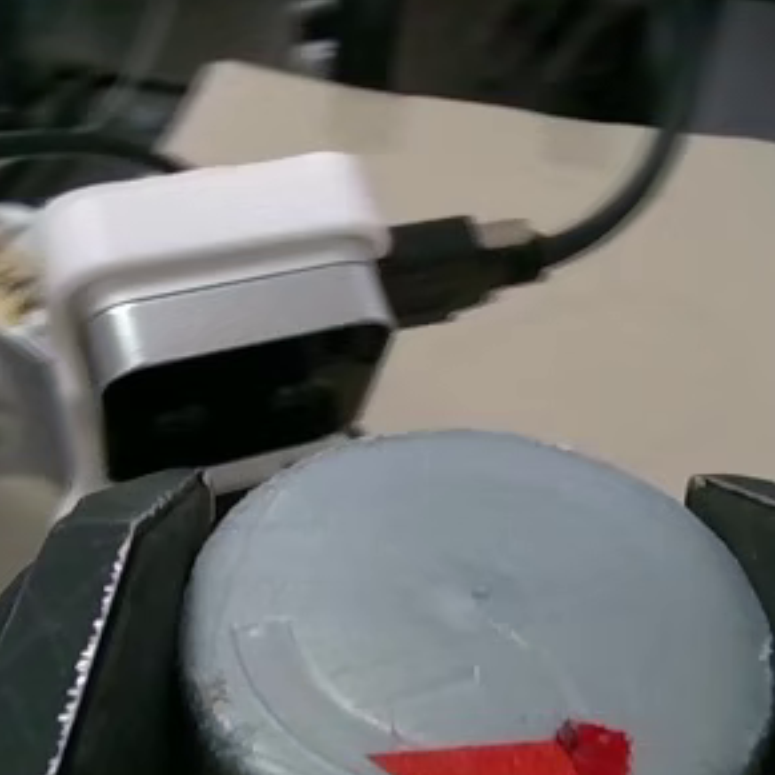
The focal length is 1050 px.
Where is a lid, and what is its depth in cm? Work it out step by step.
Position in the image: (480, 664)
Endpoints: (182, 655), (764, 740)
Apparent size = √((764 - 182)² + (740 - 655)²) = 588 px
True size ≈ 4.2 cm
Depth = focal length · true size / apparent size = 1050 · 4.2 / 588 = 7.5 cm
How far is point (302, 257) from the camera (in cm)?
14.2
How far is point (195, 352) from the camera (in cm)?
13.4
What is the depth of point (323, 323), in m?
0.139
